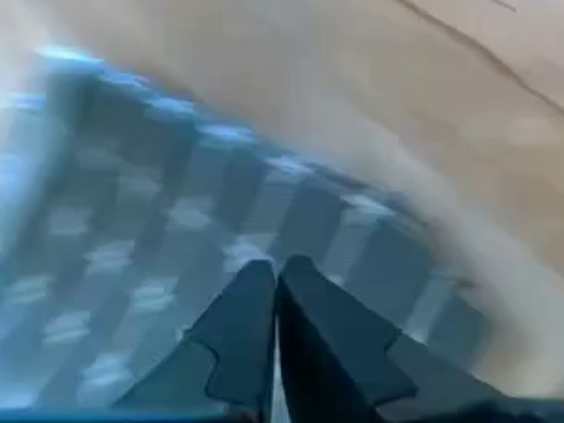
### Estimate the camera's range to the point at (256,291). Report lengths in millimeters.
Somewhere near 89 mm.

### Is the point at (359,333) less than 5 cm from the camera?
no

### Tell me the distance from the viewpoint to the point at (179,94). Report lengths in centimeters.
The depth is 27.8 cm.

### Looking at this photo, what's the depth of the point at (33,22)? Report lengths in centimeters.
32.8 cm from the camera.

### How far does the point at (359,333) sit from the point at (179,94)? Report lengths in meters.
About 0.222 m, straight-line.

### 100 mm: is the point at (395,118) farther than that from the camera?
yes

